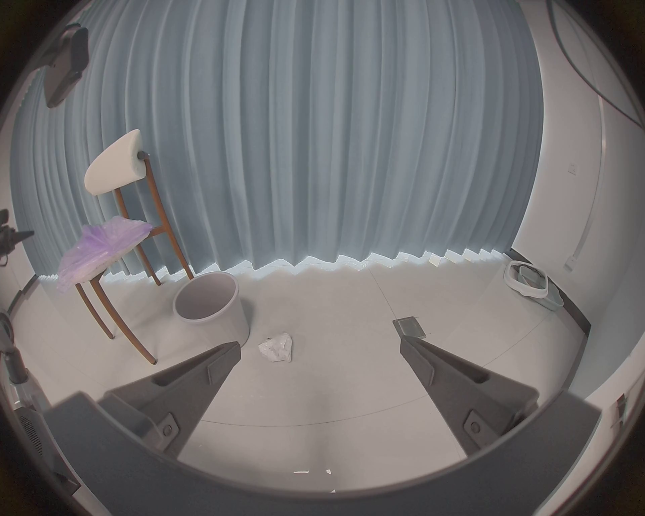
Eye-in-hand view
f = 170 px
- Is it the case that pixel [340, 261] lies farther from the camera than pixel [361, 330]?
[A] No [B] Yes
- B
- Is it the case that pixel [176, 310] lies farther from the camera than pixel [263, 301]?
[A] Yes [B] No
- B
- Is it the case that pixel [253, 130] lies farther from the camera than pixel [293, 231]?
[A] No [B] Yes
- A
- Is the separation between pixel [352, 346] and the camera under 100 cm?
[A] Yes [B] No
- A
- Estimate how far pixel [361, 330] lies from pixel [263, 301] in the physical scene.
[A] 9.9 cm [B] 45.7 cm [C] 21.3 cm
- B
- Pixel [293, 231] to pixel [352, 346], how far?
[A] 58.4 cm [B] 101.1 cm [C] 175.0 cm
- A
- How far do you reckon pixel [176, 310] is from pixel [340, 261]?
[A] 39.7 cm [B] 18.6 cm [C] 84.7 cm [D] 8.7 cm
- C
